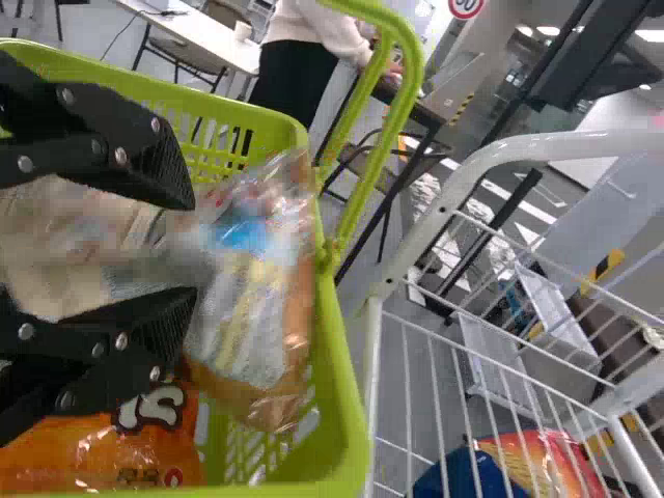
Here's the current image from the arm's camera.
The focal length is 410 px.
The point at (341, 192) lies at roughly 2.74 m from the camera.
Looking through the camera, the point at (294, 89) is about 1.52 m away.
The point at (458, 303) and the point at (263, 92) differ in depth, and the closer of them is the point at (263, 92).
The point at (85, 123) lies at roughly 0.11 m from the camera.
